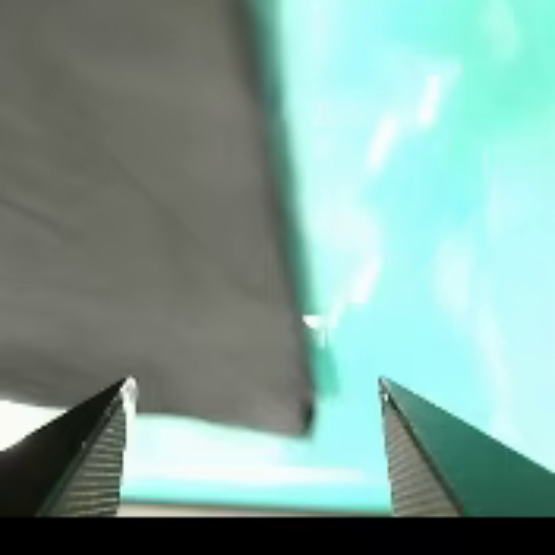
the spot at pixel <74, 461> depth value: 125 mm
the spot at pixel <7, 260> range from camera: 276 mm
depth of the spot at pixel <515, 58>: 199 mm
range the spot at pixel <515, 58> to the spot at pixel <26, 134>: 151 mm
